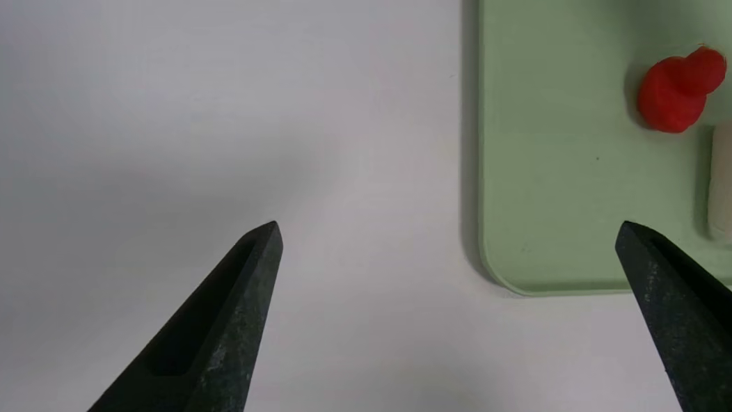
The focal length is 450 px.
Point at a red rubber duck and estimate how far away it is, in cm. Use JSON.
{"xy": [683, 78], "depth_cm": 27.3}
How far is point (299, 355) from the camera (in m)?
0.243
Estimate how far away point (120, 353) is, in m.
0.219
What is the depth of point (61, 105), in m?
0.213
